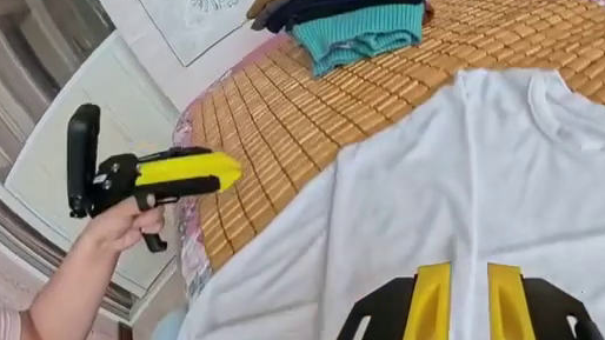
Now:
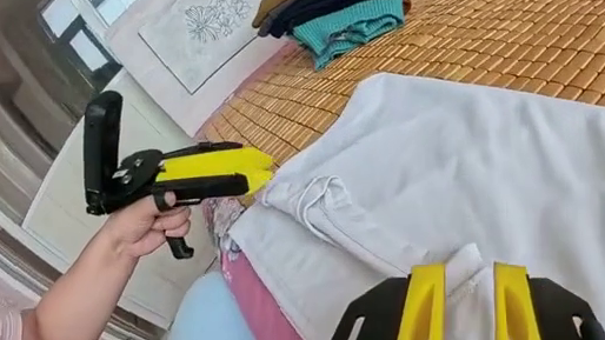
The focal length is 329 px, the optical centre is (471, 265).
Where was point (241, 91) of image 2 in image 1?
[237, 72]
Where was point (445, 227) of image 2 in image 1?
out of view
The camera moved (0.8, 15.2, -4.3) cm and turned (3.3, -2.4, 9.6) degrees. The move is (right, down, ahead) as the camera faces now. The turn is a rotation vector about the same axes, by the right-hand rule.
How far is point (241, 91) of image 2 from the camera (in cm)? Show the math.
In image 1: (237, 72)
Lens distortion: too large to triangulate
Depth ≈ 78.6 cm
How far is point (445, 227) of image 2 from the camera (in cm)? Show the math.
In image 1: out of view, so can't triangulate
Depth ≈ 24.7 cm
